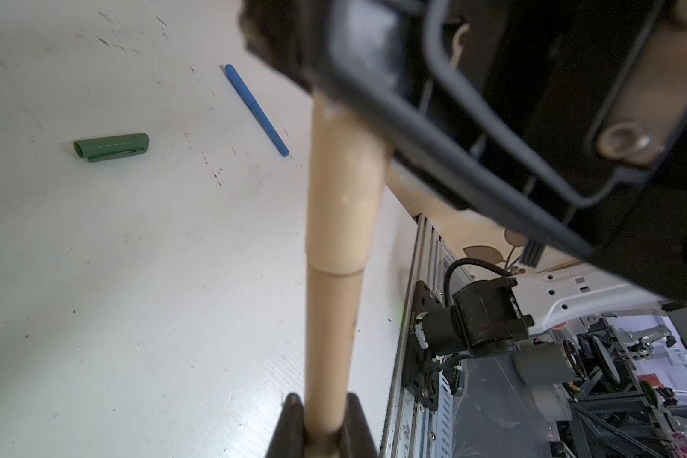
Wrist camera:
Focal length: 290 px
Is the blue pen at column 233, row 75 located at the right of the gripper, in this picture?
No.

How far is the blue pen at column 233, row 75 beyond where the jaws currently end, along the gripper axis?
Estimated 39.2 centimetres.

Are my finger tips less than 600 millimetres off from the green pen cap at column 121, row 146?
Yes.

